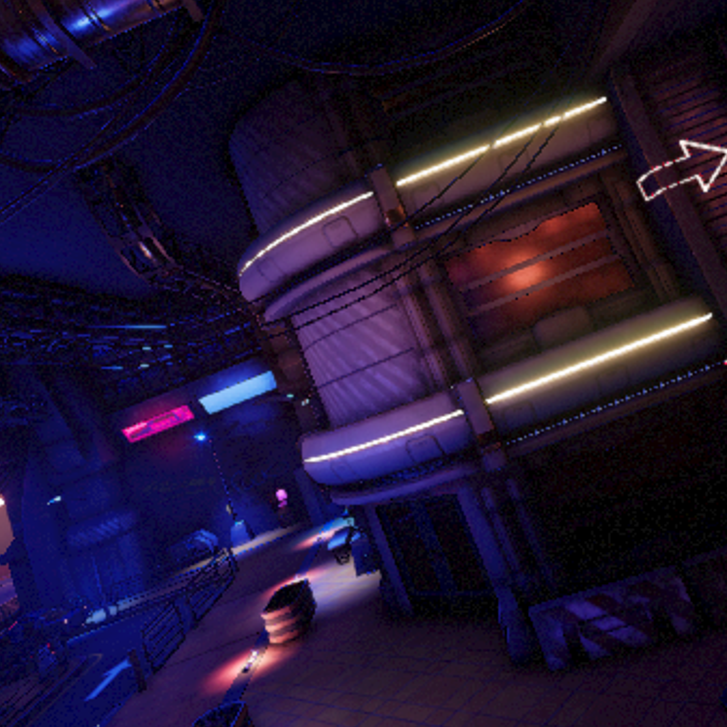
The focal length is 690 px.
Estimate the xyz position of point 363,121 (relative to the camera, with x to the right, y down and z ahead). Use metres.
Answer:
(-0.03, -5.40, 14.63)

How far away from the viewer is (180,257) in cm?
1849

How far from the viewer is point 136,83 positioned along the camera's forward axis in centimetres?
879

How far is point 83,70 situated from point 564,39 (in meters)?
9.60

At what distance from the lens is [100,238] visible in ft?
70.0

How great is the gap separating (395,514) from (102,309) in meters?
13.4

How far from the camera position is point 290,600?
64.2 ft

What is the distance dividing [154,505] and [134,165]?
25.9 metres

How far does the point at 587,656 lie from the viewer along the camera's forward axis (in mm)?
12145

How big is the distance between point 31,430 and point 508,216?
97.3ft

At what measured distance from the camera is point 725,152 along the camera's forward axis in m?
12.9

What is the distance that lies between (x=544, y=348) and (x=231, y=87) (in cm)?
896

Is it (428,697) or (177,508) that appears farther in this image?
(177,508)

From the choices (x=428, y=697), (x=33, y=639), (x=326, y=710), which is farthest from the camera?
(x=33, y=639)

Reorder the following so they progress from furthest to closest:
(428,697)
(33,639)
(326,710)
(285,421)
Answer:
(285,421)
(33,639)
(326,710)
(428,697)

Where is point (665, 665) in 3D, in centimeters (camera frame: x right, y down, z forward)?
(439, 430, 1119)

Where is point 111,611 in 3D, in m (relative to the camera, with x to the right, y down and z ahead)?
(-11.67, 11.01, 33.04)

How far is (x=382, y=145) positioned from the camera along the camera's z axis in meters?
14.6

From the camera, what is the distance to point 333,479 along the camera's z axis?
51.8 ft

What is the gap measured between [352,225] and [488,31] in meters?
6.02

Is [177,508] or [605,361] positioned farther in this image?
[177,508]

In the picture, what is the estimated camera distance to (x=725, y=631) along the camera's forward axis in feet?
37.6

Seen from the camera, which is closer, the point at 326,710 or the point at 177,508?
the point at 326,710
